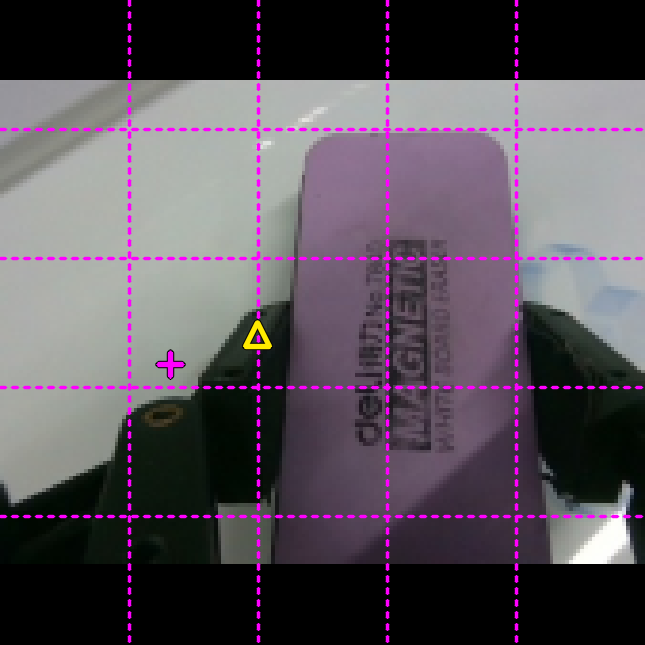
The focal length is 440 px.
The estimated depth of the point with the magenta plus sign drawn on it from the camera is one hundred twenty-eight millimetres.
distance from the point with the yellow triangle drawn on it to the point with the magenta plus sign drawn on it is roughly fifty-six millimetres
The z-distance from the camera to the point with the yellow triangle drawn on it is eighty-two millimetres.
